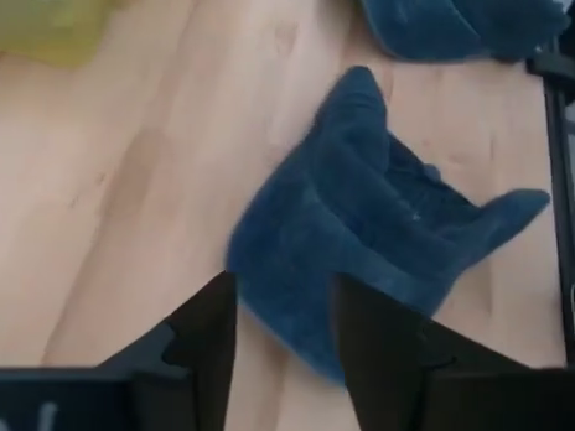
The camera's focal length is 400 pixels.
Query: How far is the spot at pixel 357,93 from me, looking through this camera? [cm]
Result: ~27.6 centimetres
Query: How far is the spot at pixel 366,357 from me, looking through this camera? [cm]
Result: ~8.2 centimetres
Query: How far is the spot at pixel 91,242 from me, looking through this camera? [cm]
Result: ~23.9 centimetres
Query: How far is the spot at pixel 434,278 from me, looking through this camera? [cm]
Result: ~25.5 centimetres
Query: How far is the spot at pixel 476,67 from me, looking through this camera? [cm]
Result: ~39.8 centimetres
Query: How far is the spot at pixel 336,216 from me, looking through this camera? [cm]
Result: ~24.7 centimetres
